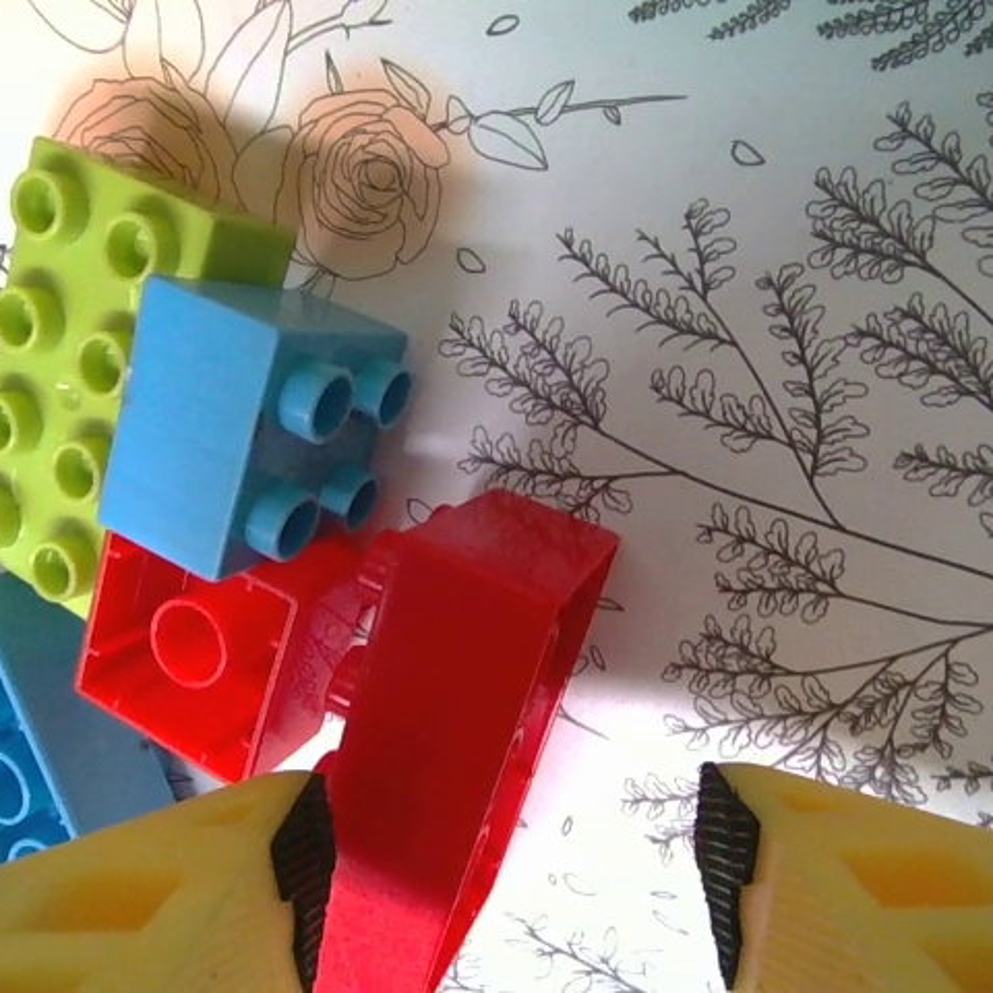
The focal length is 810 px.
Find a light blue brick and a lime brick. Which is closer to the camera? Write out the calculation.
Light blue brick: at (241, 425), depth ≈ 9.0 cm
Lime brick: at (65, 352), depth ≈ 11.3 cm
Comparison: 9.0 < 11.3
Closer: light blue brick
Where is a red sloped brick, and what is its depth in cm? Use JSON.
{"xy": [458, 704], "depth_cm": 8.8}
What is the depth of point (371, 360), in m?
0.106
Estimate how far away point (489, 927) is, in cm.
12.9
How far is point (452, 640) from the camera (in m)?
0.087
